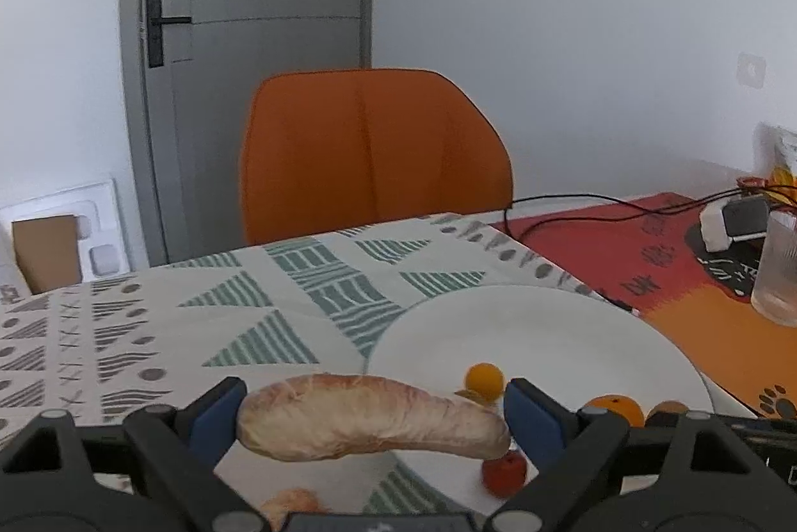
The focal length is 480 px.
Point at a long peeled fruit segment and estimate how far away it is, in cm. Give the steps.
Position in the image: (320, 415)
Edge pixels: (372, 376), (373, 452)
Size in pixels = sqrt((373 - 372)^2 + (452 - 376)^2) = 76 px
Real size: about 2.1 cm
Distance = focal length * real size / size in pixels = 480 * 2.1 / 76 = 13.3 cm
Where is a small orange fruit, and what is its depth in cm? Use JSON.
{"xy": [484, 377], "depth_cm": 26.9}
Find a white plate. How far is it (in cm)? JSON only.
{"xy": [580, 348], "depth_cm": 30.4}
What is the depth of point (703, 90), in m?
0.64
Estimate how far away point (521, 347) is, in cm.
31.2
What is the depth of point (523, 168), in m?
1.11
